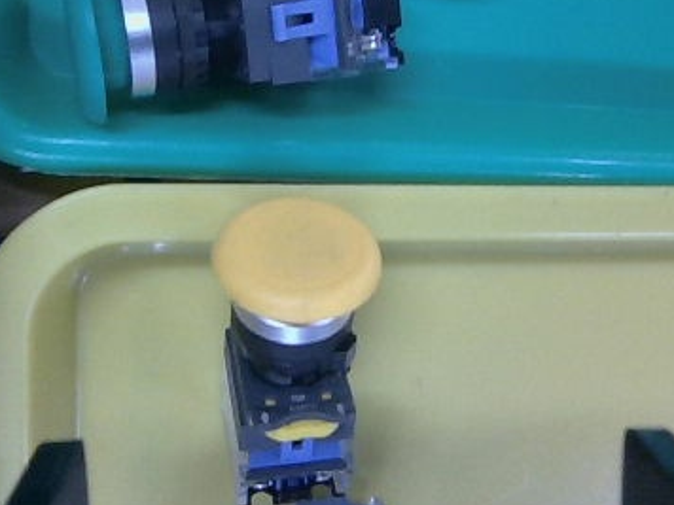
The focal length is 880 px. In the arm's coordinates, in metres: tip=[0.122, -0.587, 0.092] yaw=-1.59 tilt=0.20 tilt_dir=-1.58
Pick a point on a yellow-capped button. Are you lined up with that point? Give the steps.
Yellow-capped button: pixel (290, 367)
Spot straight below the gripper: (299, 370)
Offset right in the picture ~ -0.001 m
Offset up in the picture ~ -0.001 m
Picture right, in the arm's axes = (cos(yaw), sin(yaw)) = (cos(-1.59), sin(-1.59)) = (-0.019, -1.000)
Picture up, in the arm's axes = (-sin(yaw), cos(yaw)) = (1.000, -0.019)
Move = offset right * picture right + offset up * picture up = -0.001 * (-0.019, -1.000) + (-0.001) * (1.000, -0.019) = (-0.001, 0.001) m
Target = tip + move = (0.122, -0.587) + (-0.001, 0.001) = (0.121, -0.586) m
Distance to move = sqrt((-0.001)**2 + 0.001**2) = 0.001 m
Lined up (within 0.02 m)? 0.001 < 0.02, so yes
